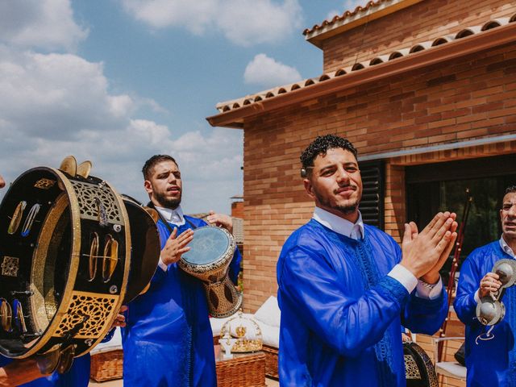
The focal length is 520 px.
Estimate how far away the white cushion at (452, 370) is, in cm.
462.1
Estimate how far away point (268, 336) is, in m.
6.08
